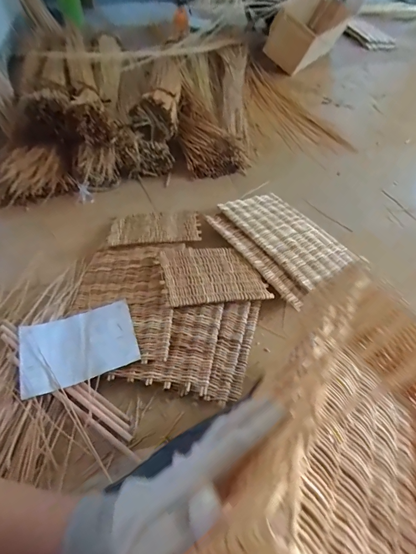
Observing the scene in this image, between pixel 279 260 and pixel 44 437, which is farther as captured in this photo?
pixel 279 260

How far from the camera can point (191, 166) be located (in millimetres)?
1569

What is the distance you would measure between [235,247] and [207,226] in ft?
0.458

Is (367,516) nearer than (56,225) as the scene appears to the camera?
Yes

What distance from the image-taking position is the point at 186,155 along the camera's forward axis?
1.536 meters

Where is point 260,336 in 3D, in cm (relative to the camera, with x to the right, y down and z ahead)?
(16.7, 18.9, 109.8)

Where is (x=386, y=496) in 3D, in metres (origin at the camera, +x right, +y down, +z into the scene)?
(0.238, 0.293, 0.457)

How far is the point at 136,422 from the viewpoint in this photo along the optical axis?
0.884 metres

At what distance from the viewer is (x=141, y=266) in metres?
1.157

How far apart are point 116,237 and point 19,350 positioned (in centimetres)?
52.1

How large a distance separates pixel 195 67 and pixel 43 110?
1.097 metres

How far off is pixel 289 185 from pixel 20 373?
1.305 metres

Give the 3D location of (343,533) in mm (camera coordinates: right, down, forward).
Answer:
(149, 281, 377)

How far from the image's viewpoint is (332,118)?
196.0 centimetres

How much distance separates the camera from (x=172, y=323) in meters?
1.010

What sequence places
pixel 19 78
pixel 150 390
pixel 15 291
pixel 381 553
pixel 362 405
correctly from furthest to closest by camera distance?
pixel 19 78 > pixel 15 291 > pixel 150 390 > pixel 362 405 > pixel 381 553

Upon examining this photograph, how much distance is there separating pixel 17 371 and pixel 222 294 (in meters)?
0.609

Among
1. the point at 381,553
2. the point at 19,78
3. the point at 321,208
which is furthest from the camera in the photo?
the point at 19,78

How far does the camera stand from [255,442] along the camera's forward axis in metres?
0.286

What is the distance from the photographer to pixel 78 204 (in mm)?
1524

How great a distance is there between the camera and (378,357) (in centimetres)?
67.2

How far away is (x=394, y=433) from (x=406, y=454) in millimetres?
33

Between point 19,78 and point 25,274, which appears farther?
point 19,78
